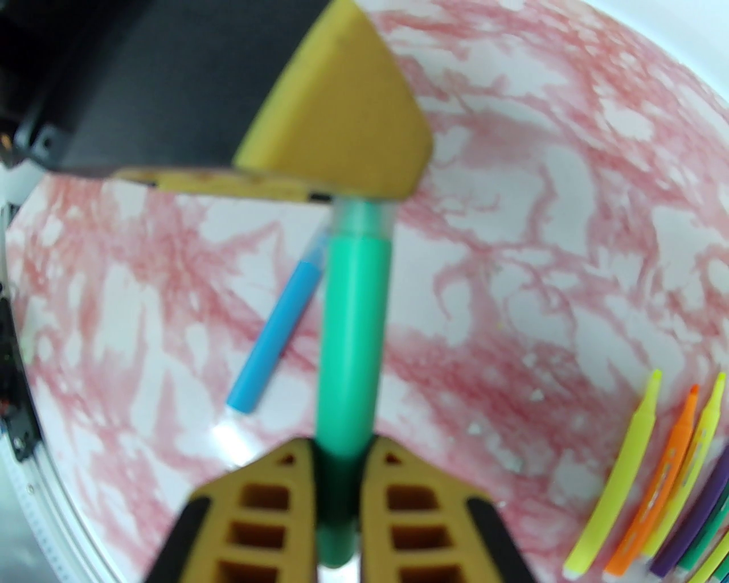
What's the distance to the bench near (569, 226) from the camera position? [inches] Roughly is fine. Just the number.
8
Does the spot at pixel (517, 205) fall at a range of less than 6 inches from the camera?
No.
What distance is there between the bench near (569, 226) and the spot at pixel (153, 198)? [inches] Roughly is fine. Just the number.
12
